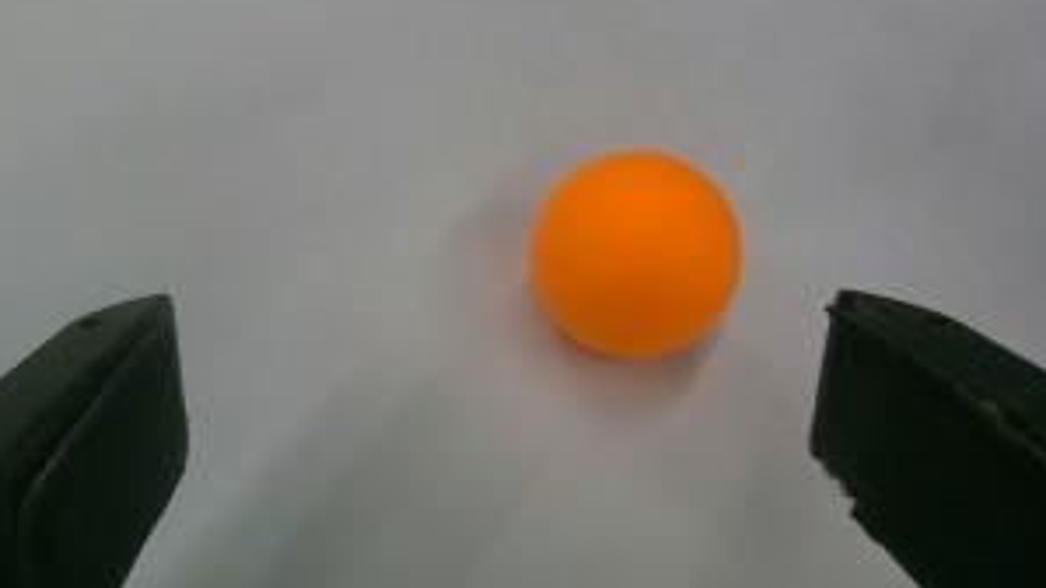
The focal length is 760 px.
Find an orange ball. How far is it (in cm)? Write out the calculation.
Pixel: (638, 239)
Opposite edges: (533, 253), (739, 253)
Apparent span = 739 - 533 = 206 px
Real span ≈ 3.7 cm
Depth = focal length · real span / apparent span = 760 · 3.7 / 206 = 13.7 cm
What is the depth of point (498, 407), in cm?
14.8
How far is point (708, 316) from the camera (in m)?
0.139
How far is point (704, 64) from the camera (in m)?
0.215
